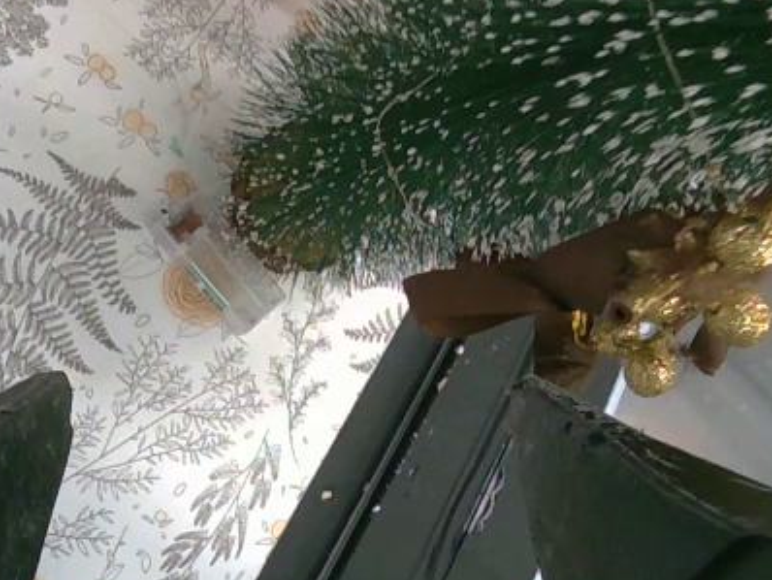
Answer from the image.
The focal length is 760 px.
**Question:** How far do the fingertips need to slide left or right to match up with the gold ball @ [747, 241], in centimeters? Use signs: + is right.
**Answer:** +9.5

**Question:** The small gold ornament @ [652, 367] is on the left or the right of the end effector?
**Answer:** right

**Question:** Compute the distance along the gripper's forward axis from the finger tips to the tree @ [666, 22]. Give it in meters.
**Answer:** 0.043

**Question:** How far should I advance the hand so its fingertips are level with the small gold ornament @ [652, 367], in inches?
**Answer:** 1.3

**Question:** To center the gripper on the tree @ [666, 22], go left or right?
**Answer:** right

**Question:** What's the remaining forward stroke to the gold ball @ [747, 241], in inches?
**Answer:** 1.1

